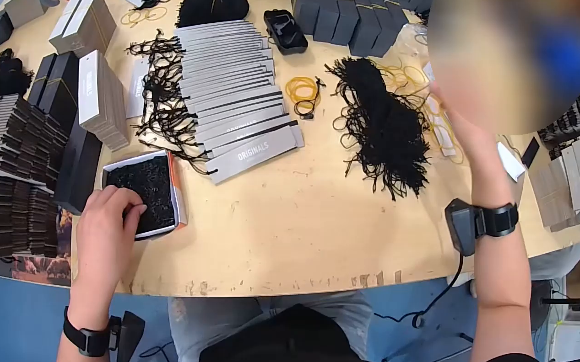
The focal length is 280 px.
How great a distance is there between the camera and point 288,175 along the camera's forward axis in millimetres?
385

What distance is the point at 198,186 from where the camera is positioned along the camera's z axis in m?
0.363

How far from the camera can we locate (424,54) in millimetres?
504

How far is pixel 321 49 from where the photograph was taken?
18.29 inches

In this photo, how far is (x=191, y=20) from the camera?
0.426 meters

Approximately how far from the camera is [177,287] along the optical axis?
32.1 centimetres

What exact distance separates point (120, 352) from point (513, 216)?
0.500 metres

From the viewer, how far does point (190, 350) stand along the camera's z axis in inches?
16.78

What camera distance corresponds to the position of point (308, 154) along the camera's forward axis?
0.399m

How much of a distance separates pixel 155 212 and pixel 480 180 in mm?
393

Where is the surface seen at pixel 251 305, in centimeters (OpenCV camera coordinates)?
(-7.7, 24.4, 51.3)

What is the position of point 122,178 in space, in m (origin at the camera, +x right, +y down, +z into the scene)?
(-0.225, -0.008, 0.332)

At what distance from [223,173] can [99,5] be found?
409 mm

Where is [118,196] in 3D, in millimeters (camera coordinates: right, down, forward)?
(-191, 14, 272)

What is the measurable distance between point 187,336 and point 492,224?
0.519 meters

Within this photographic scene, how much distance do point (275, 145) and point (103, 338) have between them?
1.094 feet

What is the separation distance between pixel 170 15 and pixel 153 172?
1.147ft

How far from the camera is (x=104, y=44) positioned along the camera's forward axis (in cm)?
40.2
